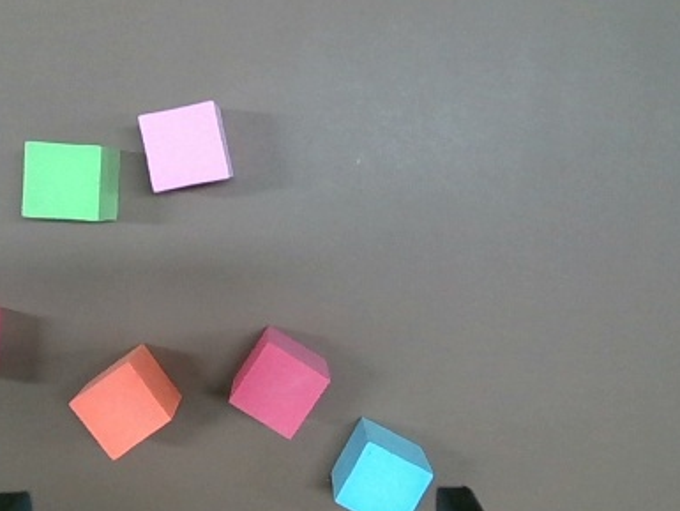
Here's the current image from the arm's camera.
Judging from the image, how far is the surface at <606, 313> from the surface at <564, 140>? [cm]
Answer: About 15.5 cm apart.
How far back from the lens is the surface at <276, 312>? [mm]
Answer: About 593 mm from the camera.
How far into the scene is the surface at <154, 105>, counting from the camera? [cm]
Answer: Its depth is about 56.7 cm.
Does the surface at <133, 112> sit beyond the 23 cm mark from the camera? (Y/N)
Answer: Y
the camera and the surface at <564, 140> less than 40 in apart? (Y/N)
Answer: Y
